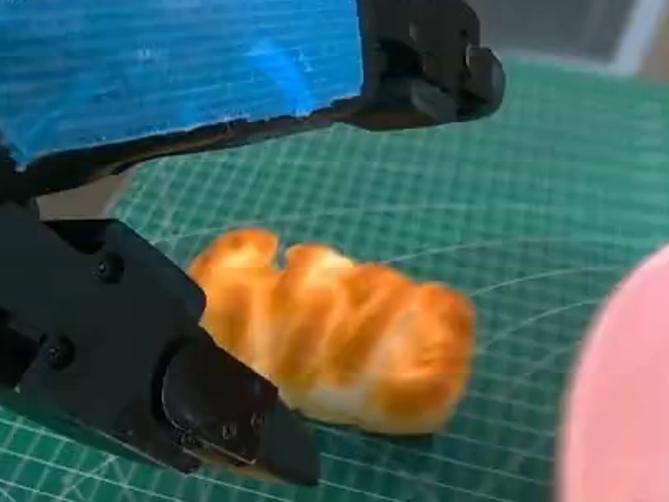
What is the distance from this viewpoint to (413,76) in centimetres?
11.6

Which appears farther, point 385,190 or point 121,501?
point 385,190

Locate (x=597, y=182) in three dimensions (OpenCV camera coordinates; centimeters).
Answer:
(13.6, -3.6, 32.7)

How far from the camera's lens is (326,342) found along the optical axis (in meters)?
0.238

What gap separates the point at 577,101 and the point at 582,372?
0.827 ft

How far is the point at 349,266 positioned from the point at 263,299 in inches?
1.49

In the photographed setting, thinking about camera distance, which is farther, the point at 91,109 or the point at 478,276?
the point at 478,276

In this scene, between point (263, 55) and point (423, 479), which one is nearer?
point (263, 55)

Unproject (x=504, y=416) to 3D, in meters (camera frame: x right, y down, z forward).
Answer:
(0.066, 0.064, 0.251)

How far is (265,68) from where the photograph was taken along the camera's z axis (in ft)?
0.247

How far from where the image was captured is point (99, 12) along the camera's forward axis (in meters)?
0.060

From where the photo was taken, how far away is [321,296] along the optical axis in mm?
247

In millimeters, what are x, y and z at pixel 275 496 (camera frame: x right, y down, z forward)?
(-21, 86, 234)

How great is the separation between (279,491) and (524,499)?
8.7 cm

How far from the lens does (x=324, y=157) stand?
1.110 ft

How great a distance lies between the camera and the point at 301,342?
239mm

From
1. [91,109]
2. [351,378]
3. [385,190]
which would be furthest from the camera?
[385,190]

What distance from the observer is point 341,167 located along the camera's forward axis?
1.095 feet

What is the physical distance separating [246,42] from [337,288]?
18.3 centimetres

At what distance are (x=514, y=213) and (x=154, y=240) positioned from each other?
17.2cm

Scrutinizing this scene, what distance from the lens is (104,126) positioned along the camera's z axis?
6.2cm

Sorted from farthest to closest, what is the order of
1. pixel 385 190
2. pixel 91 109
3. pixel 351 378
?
pixel 385 190 > pixel 351 378 > pixel 91 109

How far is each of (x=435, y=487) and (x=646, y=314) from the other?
10.0 cm
